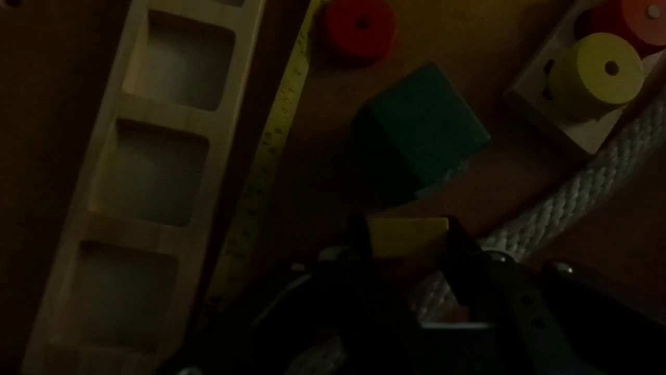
Prompt: Which would the camera see as farther away: the surface at <634, 120> or the surface at <69, 153>? Tell me briefly.
Response: That would be the surface at <634, 120>.

Prompt: How far is the surface at <628, 226> from where the picture was taken? Tell me briefly.
Response: 8.0 inches from the camera.

Prompt: How much distance separates the camera from the surface at <530, 75>? Tell me briefly.
Response: I'd say 7.7 inches.

Prompt: depth from camera for the surface at <632, 192>
Tell me briefly.
Response: The surface at <632, 192> sits about 8.1 inches away.

Prompt: I'm trying to figure out if the surface at <558, 242> or the surface at <83, 282> is closer to the camera. Which? Tell me briefly.
Response: The closer one is the surface at <83, 282>.

Prompt: What's the distance between the surface at <69, 153> and the surface at <530, 75>? Tell me briefly.
Response: Best guess: 8.7 inches.

